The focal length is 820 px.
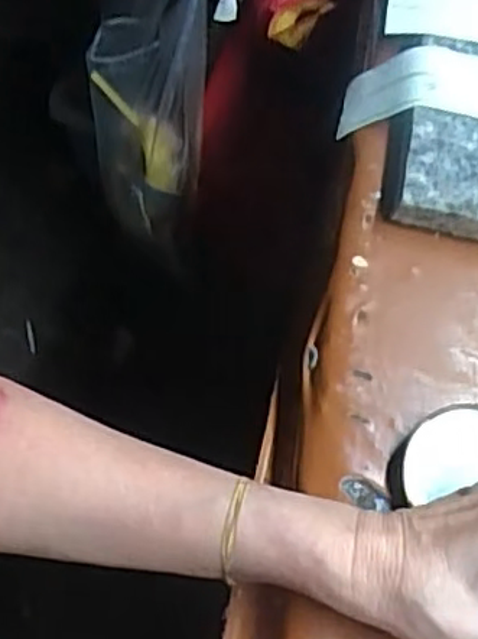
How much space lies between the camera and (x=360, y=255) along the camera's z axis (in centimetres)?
45.2

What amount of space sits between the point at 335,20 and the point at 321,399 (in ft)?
1.201

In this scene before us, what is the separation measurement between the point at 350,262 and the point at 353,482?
124 mm

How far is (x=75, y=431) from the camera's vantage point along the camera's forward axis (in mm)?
351

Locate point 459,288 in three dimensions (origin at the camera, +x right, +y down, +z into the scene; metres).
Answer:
(0.118, -0.017, 0.452)

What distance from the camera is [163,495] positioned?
0.340 meters

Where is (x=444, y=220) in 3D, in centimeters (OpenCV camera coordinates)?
(11.0, -5.3, 45.2)

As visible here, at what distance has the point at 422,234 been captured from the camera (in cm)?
46.5

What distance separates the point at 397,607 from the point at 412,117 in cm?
27.8

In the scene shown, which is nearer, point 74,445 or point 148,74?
point 74,445

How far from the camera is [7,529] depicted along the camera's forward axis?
340 millimetres

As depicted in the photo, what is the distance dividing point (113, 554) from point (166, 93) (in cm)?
52.2

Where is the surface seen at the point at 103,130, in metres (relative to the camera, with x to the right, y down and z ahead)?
(-0.137, -0.188, 0.818)

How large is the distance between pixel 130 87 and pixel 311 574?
1.800 feet

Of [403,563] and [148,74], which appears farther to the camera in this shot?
[148,74]

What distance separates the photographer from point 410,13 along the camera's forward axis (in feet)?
1.706

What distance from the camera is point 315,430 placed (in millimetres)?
407

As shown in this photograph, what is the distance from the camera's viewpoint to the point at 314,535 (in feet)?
1.090

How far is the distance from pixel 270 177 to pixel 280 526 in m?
0.568

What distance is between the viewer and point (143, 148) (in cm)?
79.9
